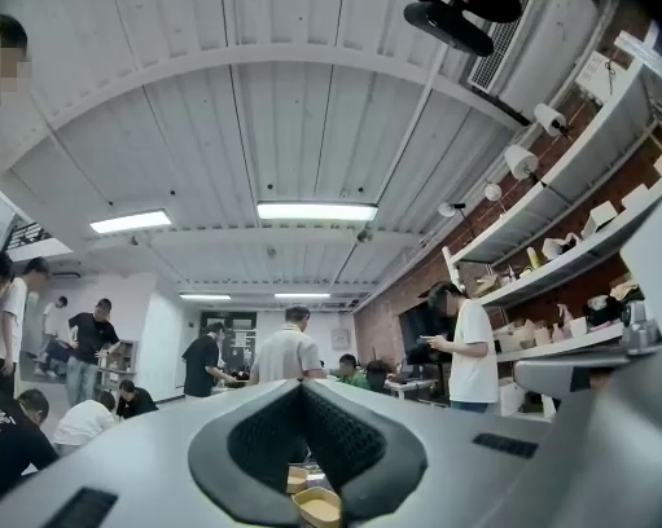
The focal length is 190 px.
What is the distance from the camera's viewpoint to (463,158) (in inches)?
75.27

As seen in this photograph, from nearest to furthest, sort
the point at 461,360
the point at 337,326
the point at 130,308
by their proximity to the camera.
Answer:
the point at 461,360 → the point at 130,308 → the point at 337,326

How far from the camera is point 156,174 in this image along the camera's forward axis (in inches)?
59.37

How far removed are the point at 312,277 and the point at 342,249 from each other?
124.5 cm

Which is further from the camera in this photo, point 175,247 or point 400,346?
point 400,346

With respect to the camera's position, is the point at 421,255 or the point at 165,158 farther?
the point at 421,255

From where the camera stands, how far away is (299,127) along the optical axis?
5.026 ft

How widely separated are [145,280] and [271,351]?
4.002 m

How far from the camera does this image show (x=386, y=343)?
3.876 metres

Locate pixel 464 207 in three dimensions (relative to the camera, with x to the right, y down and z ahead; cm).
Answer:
(126.3, -54.3, 170.3)

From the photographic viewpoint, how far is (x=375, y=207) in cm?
196.3

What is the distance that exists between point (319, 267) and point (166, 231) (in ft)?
9.122

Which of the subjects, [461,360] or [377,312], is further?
[377,312]

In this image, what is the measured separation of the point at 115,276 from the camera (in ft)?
9.099

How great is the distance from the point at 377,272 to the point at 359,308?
1.260 m

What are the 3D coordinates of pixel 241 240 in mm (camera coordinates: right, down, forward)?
(-1204, -347, 2473)

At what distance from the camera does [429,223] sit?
9.622 ft

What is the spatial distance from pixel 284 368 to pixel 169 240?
260.1 centimetres

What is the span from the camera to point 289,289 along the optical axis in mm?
4356

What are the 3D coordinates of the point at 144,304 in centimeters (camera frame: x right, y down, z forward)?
(-368.5, 74.5, 276.3)

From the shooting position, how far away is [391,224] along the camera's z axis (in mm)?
2901

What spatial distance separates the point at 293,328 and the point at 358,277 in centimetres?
340.3

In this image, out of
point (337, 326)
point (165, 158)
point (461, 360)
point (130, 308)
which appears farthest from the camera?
point (337, 326)
